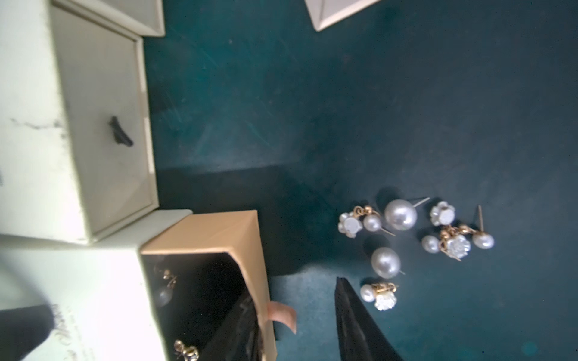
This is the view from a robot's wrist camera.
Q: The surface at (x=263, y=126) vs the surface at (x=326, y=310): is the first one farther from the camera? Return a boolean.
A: False
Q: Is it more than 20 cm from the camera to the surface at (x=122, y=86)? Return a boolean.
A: False
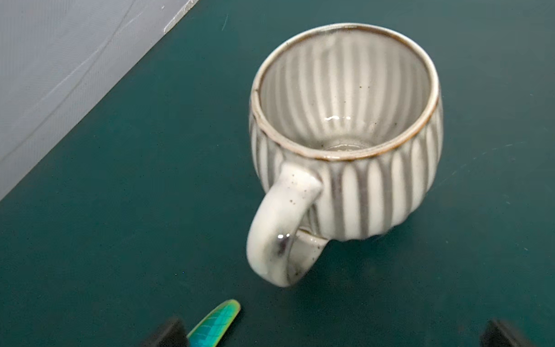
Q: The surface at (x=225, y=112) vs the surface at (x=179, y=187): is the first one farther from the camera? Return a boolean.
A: True
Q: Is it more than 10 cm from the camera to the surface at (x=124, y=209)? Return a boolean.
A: True
